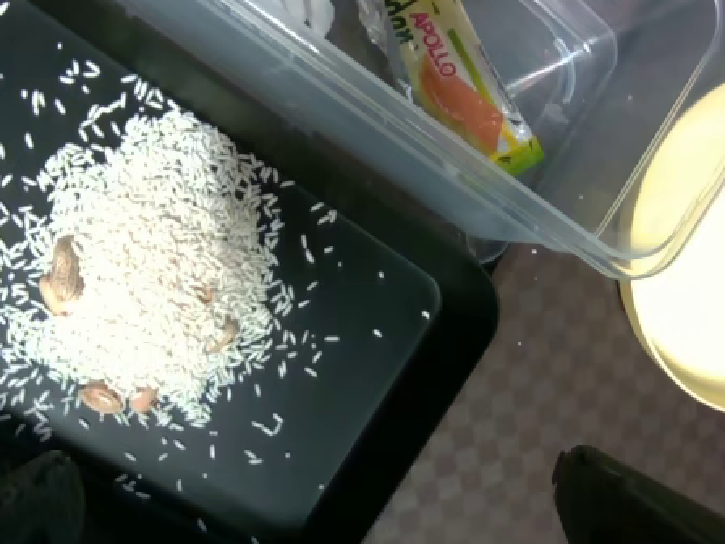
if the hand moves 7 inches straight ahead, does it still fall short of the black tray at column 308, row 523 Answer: nope
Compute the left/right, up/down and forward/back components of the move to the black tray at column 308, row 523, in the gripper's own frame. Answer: left: 0.1 inches, down: 5.9 inches, forward: 4.6 inches
